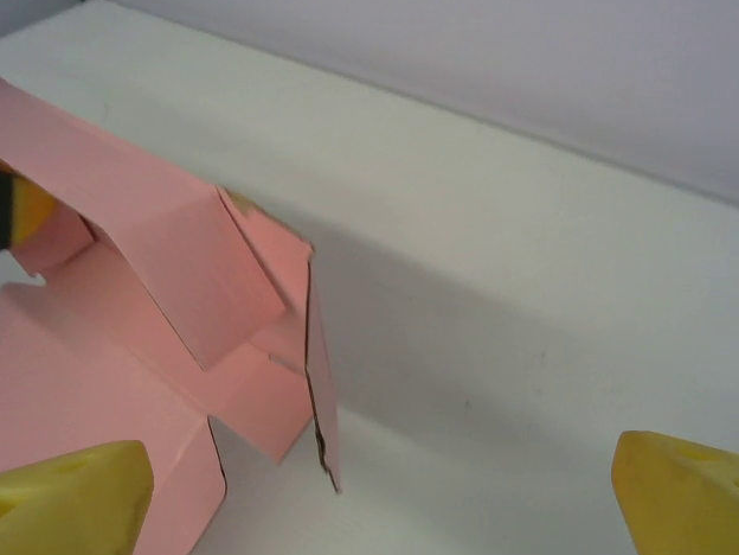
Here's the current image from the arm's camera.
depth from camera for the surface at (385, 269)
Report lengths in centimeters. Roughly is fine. 39 cm.
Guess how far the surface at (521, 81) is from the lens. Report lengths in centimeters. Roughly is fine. 49 cm.
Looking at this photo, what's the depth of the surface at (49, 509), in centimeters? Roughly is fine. 7 cm.
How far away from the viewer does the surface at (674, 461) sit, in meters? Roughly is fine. 0.08 m.
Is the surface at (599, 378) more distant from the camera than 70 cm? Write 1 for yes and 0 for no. 0
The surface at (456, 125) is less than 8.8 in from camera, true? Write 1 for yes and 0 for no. 0
